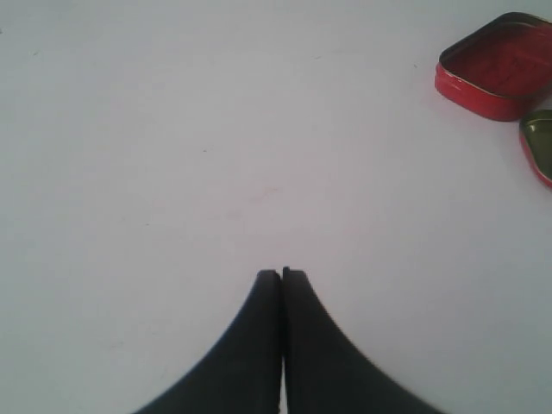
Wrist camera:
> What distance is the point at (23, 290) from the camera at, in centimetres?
Approximately 23.9 cm
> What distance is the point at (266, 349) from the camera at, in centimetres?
Approximately 7.7 cm
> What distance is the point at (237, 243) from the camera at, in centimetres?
Approximately 25.6 cm
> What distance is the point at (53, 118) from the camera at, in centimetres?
Approximately 34.7 cm
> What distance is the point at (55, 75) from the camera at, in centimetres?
Approximately 39.0 cm
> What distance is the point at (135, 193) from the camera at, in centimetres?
Approximately 28.7 cm
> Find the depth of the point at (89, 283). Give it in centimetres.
Approximately 24.1 cm
